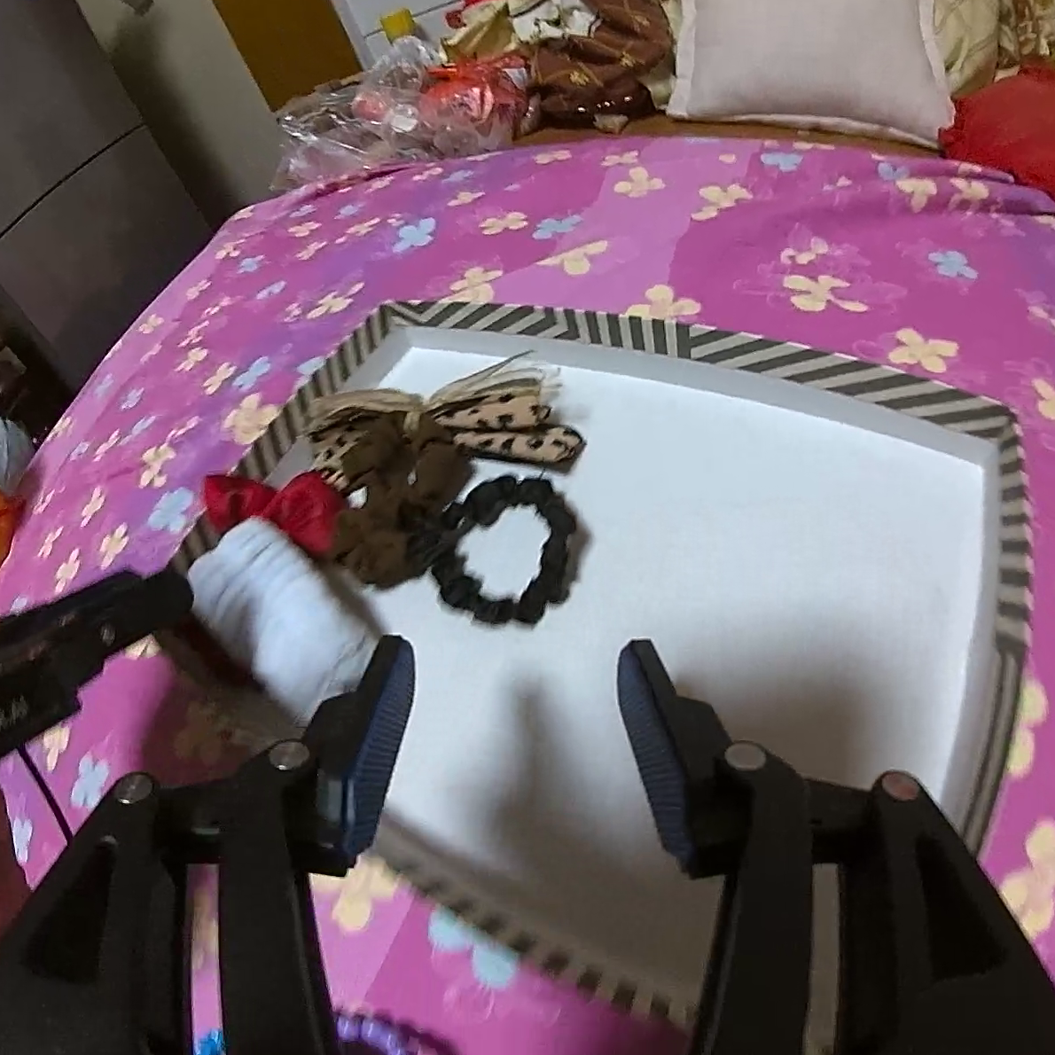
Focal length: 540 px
<question>Is the white fluffy scrunchie near <266, 603> the wrong answer to 'which is more to the left in this image, the white fluffy scrunchie near <266, 603> or the black scrunchie near <433, 547>?'</question>
<answer>no</answer>
<question>In pixel coordinates, is x of the black scrunchie near <433, 547> minus x of the white fluffy scrunchie near <266, 603> negative or positive?</question>
<answer>positive</answer>
<question>Would the red bow near <305, 507> survive a crop that discards the left half of the image?</question>
<answer>no</answer>
